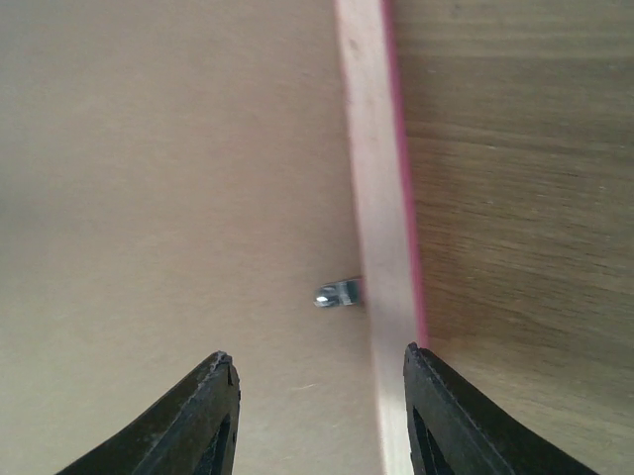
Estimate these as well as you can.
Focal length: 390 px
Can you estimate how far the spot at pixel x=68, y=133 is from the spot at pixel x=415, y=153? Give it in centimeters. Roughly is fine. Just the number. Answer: 16
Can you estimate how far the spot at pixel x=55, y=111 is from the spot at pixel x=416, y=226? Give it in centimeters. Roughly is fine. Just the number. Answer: 18
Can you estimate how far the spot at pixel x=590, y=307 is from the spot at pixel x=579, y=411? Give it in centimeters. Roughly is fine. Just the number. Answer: 3
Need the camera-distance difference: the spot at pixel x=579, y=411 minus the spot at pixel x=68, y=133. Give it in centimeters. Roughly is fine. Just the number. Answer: -7
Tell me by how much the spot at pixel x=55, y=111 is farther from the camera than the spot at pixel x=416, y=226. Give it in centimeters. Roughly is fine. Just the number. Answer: 5
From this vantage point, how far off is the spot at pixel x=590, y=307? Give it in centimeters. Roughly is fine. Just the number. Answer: 11
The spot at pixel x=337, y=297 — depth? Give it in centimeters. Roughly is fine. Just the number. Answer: 13
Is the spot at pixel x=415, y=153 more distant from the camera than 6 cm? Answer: yes
